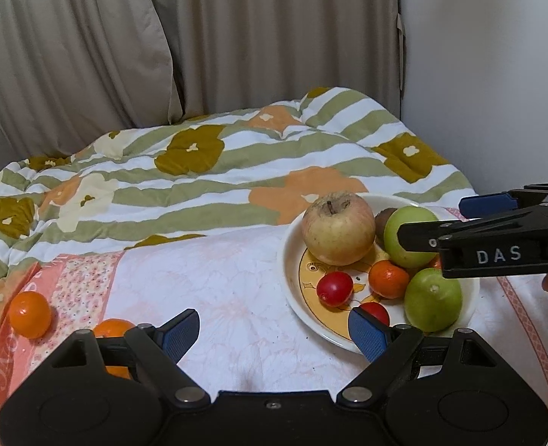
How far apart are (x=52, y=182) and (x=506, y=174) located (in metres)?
1.724

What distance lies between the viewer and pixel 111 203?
2.452 feet

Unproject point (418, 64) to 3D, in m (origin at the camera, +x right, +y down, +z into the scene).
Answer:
(0.638, -0.726, 1.002)

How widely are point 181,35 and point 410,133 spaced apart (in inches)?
38.15

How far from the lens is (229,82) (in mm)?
1177

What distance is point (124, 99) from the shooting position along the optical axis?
1066 millimetres

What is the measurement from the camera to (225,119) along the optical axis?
114.1 cm

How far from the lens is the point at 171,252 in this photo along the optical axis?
0.334 meters

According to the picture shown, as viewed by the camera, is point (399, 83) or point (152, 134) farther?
point (399, 83)

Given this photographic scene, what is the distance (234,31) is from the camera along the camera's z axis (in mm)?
1021

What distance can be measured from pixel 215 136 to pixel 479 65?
0.941 meters

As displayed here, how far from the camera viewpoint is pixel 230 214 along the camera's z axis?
0.650m

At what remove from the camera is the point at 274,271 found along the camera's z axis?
29.4cm

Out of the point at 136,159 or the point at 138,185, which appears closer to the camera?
the point at 138,185

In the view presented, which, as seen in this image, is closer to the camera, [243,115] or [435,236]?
[435,236]

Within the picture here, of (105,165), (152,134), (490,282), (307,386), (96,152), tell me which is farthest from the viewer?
(96,152)

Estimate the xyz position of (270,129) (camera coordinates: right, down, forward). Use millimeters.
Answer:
(-12, -319, 930)

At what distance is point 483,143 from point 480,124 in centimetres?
6.7

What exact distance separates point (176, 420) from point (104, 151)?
134.5 centimetres

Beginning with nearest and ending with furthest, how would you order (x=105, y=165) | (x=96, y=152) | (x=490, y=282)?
(x=490, y=282)
(x=105, y=165)
(x=96, y=152)

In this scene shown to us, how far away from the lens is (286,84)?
1227mm

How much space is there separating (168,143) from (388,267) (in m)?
0.966

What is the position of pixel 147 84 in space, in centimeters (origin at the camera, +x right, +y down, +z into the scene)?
(-51.6, -58.2, 99.3)
